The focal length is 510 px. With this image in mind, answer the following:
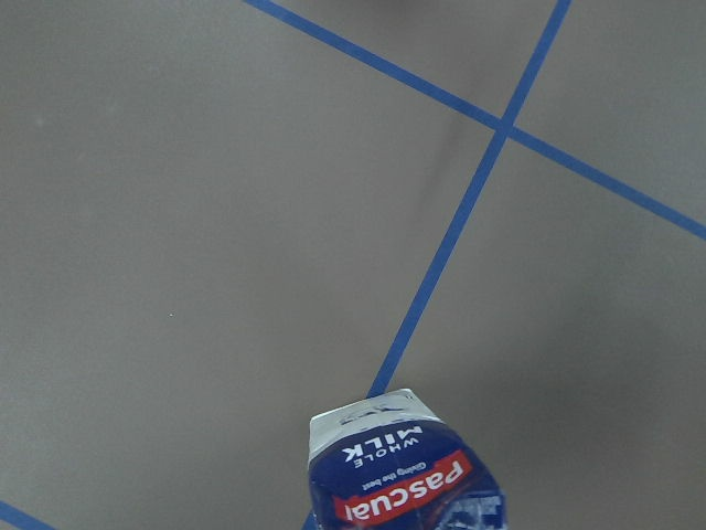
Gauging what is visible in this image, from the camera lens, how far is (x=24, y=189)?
0.35 m

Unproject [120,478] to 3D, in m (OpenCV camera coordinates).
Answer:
(-0.155, 0.140, 0.341)

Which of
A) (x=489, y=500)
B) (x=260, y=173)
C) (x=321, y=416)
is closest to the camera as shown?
(x=489, y=500)

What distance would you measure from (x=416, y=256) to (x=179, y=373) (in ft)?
0.60

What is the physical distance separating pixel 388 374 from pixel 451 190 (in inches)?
5.57

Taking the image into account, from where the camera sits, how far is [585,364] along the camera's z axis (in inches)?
14.66

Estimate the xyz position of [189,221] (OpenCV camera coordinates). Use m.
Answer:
(-0.116, -0.033, 0.361)

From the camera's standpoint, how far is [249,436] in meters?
0.35

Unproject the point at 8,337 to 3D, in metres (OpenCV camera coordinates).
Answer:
(-0.233, 0.047, 0.345)

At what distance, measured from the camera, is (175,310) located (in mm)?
355

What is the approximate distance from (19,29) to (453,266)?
35.7 centimetres

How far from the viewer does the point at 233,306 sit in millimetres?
358

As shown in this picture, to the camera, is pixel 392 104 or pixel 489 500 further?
pixel 392 104

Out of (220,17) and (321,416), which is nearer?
(321,416)

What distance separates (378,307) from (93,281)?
7.81 inches

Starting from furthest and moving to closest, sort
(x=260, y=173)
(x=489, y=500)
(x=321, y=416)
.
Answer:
(x=260, y=173)
(x=321, y=416)
(x=489, y=500)

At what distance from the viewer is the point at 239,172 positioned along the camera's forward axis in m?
0.37

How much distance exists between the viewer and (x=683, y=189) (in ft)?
1.28

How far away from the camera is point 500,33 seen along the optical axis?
393mm

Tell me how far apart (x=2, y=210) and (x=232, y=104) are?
17.4cm

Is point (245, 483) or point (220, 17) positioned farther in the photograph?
point (220, 17)

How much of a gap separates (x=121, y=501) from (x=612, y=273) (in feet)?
1.25

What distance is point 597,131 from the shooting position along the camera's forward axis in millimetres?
390
